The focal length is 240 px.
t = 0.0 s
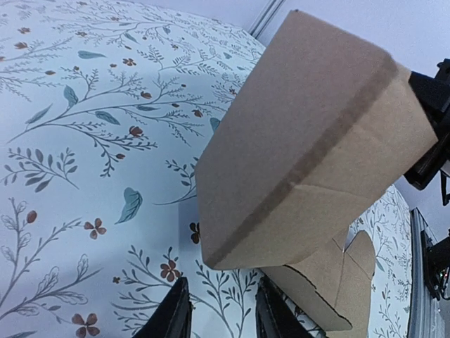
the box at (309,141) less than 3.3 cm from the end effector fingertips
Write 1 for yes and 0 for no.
0
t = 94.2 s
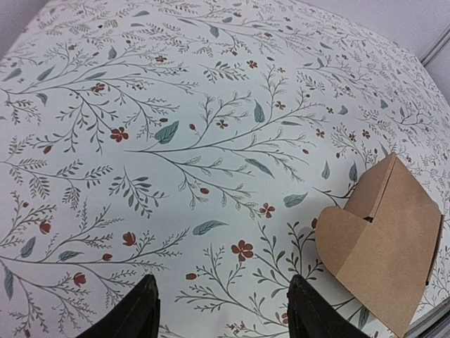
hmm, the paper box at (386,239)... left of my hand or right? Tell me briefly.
Right, that's it.
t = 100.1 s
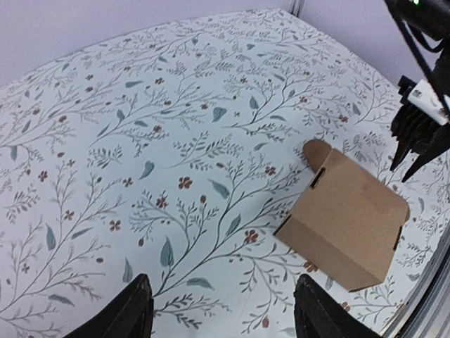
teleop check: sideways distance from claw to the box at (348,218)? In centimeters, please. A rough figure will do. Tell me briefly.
Approximately 11 cm to the right.
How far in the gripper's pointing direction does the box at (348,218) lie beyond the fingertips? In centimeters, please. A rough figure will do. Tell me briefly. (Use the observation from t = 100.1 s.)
10 cm or so.
